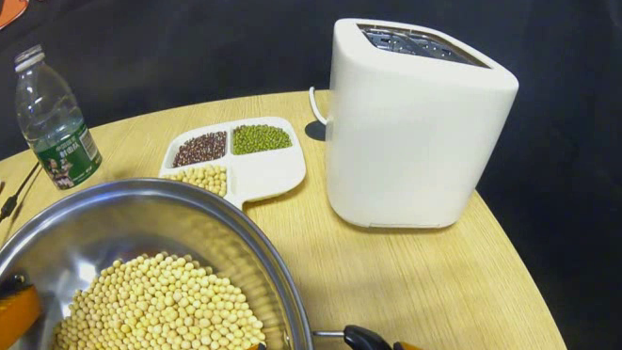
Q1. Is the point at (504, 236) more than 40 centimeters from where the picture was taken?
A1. No.

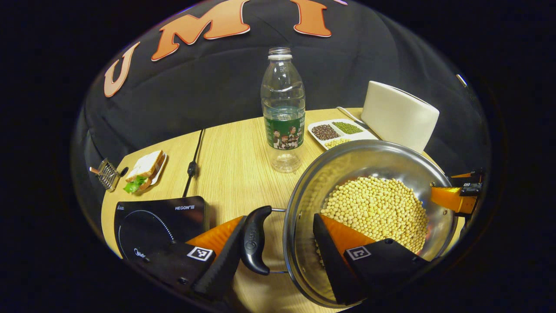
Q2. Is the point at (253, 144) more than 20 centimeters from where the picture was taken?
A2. Yes.

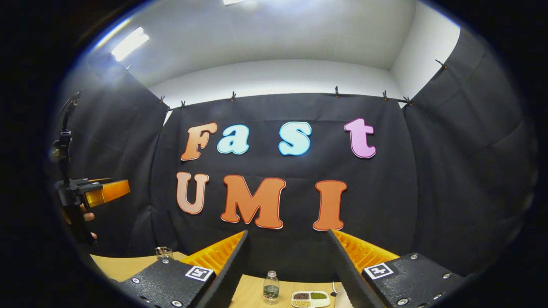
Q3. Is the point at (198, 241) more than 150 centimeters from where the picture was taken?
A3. No.

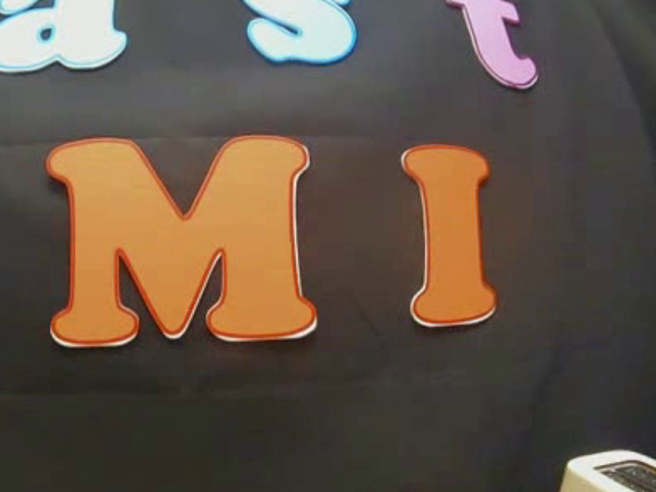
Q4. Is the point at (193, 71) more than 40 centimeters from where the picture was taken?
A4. Yes.

